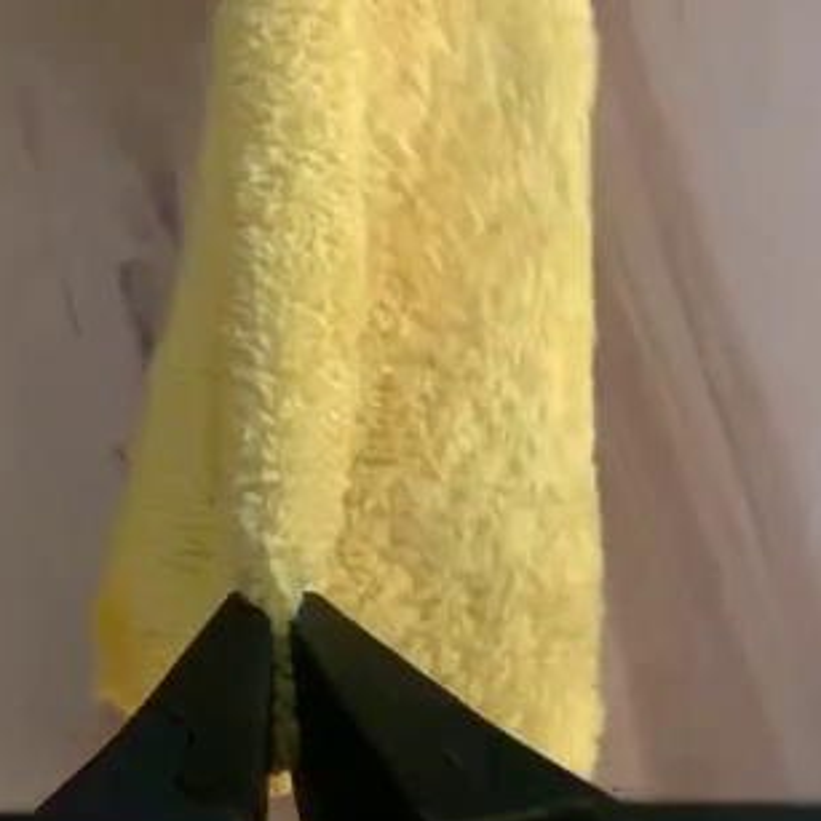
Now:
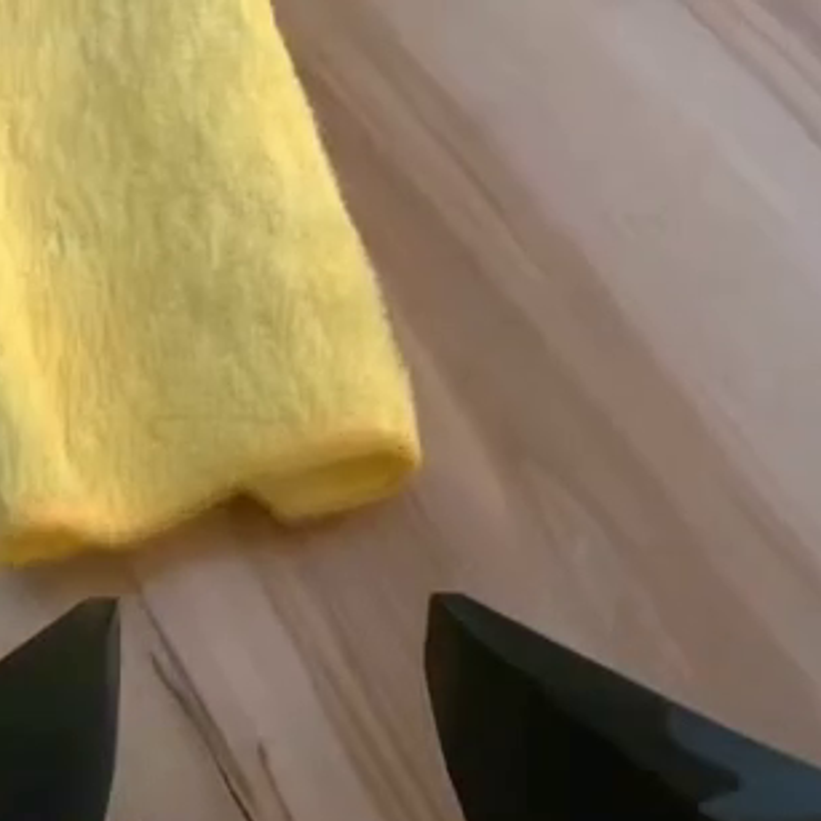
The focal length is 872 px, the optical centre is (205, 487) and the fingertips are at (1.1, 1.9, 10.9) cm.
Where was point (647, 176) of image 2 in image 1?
out of view
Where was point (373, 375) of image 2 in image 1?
[571, 705]
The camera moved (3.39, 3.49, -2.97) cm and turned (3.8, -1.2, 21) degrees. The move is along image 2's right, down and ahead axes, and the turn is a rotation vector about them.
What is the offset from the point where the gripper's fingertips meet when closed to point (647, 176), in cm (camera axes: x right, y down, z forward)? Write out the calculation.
Match in image 1: out of view, so can't triangulate
Estimated depth ≈ 17.1 cm
Right of the camera ≈ 8.8 cm
Down from the camera ≈ -6.2 cm
Offset = (right, down, depth) − fingertips = (8.8, -6.2, 17.1) − (1.1, 1.9, 10.9) = (7.7, -8.1, 6.2) cm
Between the fingers? no
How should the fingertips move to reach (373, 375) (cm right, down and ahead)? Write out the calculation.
Match in image 1: (571, 705)
Lens distortion: small
Without the rotation = (571, 705) rotated by (-3.8, 1.2, -21) degrees = (663, 615)
Parallax in x = 663 − 373 = 290 px
Pixels from centre = 663 − 205 = 458 px
Depth = (focal length × move right − pixels from centre × move ahead) ÷ parallax = (872 × 3.39 − 458 × (-2.97)) ÷ 290 = (2956.08 − (-1360.26)) ÷ 290 = 4316.34 ÷ 290 = 14.9 cm
Right of the camera = (x − centre x) × depth ÷ focal length = (373 − 205) × 14.9 ÷ 872 = 2.9 cm
Down from the camera = (y − centre y) × depth ÷ focal length = (375 − 487) × 14.9 ÷ 872 = -1.9 cm
Offset = (right, down, depth) − fingertips = (2.9, -1.9, 14.9) − (1.1, 1.9, 10.9) = (1.8, -3.8, 4.0) cm
Between the fingers? no
